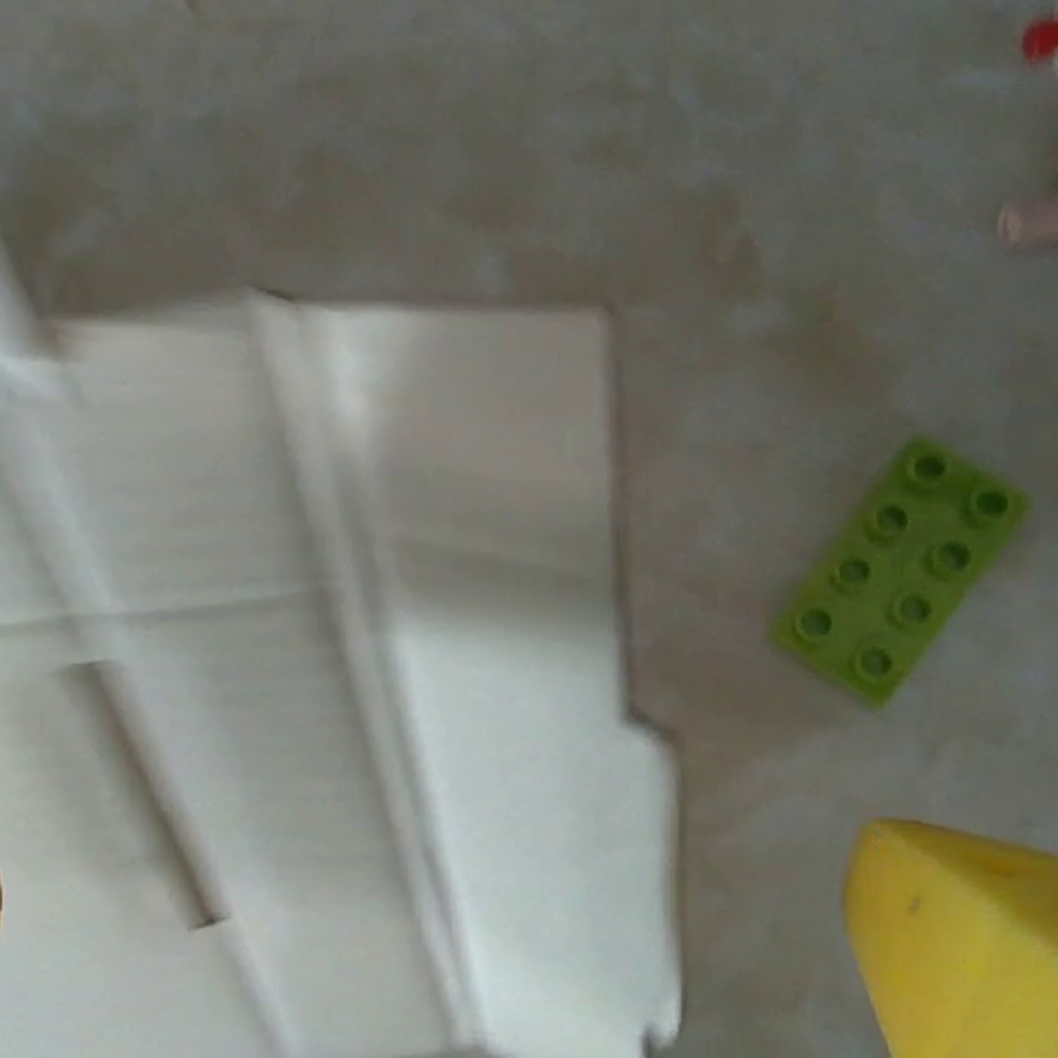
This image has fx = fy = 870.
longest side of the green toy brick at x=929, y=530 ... 2.5 in
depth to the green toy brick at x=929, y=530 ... 8.4 in
